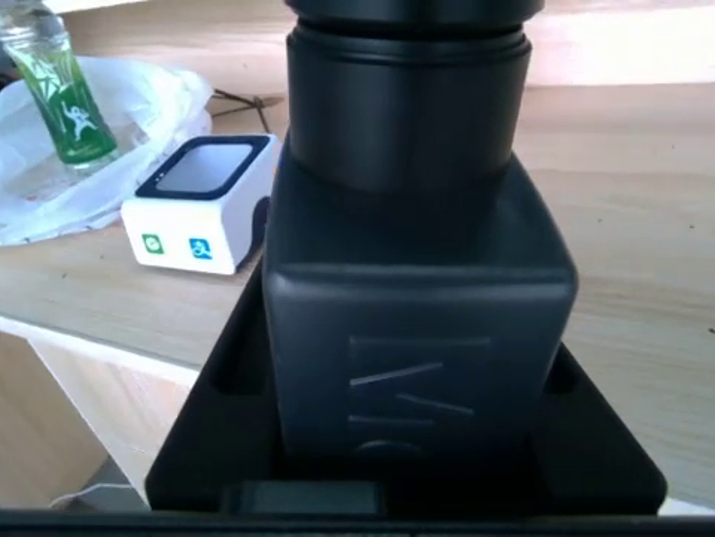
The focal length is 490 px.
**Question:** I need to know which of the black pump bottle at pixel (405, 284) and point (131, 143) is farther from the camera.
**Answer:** Point (131, 143)

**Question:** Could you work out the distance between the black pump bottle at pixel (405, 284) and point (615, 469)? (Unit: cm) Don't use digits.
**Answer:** Four centimetres

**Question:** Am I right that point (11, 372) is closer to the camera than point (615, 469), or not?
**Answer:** No

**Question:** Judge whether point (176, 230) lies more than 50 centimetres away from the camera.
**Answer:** No

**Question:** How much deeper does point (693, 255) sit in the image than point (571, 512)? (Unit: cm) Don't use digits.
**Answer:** Twenty-four centimetres

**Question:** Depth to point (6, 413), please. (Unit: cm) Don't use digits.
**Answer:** One hundred thirteen centimetres

